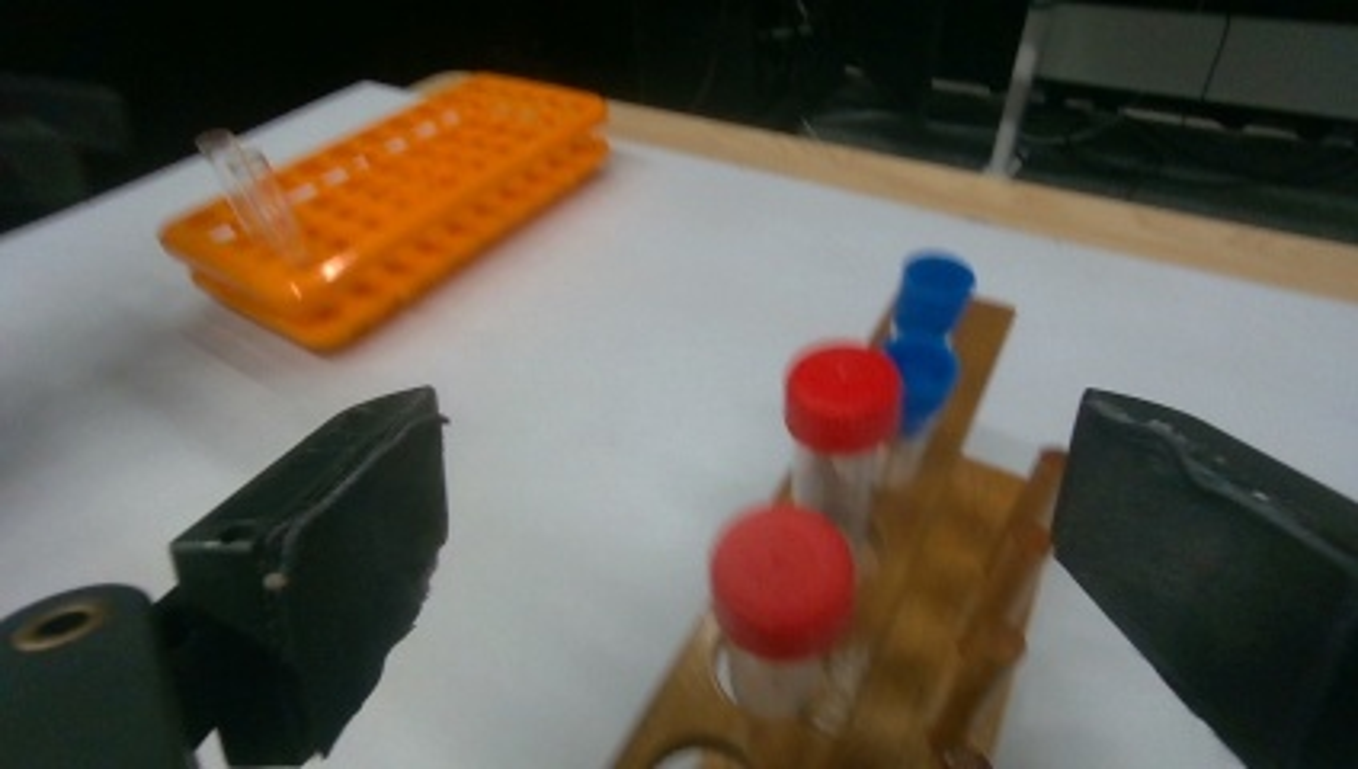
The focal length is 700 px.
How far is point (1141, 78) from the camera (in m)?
1.40
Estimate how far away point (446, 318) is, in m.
0.37
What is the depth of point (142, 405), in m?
0.33
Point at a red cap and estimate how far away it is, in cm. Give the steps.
Position in the image: (779, 555)
Edges: (783, 504), (783, 658)
Size in the image = 658 − 504 = 154 px
True size ≈ 2.1 cm
Distance = focal length × true size ÷ size in the image = 700 × 2.1 ÷ 154 = 9.5 cm
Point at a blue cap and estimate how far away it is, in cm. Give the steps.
Position in the image: (920, 354)
Edges: (917, 333), (933, 414)
Size in the image = √((933 − 917)² + (414 − 333)²) = 83 px
True size ≈ 1.7 cm
Distance = focal length × true size ÷ size in the image = 700 × 1.7 ÷ 83 = 14.3 cm
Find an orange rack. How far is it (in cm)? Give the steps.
Position in the image: (411, 193)
Edges: (222, 300), (605, 113)
Size in the image = √((605 − 222)² + (300 − 113)²) = 426 px
True size ≈ 24.3 cm
Distance = focal length × true size ÷ size in the image = 700 × 24.3 ÷ 426 = 39.9 cm
